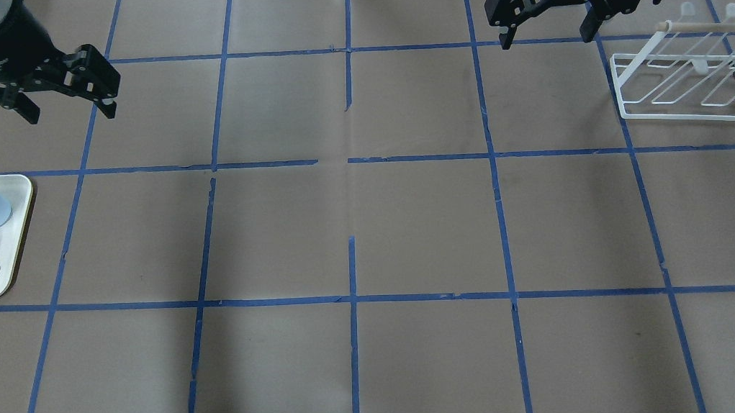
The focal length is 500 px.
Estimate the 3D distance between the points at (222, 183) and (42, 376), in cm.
39.7
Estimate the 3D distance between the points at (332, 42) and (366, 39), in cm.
6.7
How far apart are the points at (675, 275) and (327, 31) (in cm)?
73.2
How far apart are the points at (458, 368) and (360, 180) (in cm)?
33.2
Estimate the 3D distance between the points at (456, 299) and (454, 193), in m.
0.18
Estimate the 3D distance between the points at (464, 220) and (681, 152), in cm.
39.5
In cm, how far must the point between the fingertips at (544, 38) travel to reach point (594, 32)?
5.0
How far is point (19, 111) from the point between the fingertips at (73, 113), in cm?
5.4
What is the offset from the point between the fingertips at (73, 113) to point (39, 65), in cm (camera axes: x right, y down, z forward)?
1.9, -3.6, -10.0
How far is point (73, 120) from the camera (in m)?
0.95
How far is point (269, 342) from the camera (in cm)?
76.8
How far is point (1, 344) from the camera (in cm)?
78.6
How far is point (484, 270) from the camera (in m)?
0.80
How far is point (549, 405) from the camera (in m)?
0.71
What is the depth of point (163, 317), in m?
0.79
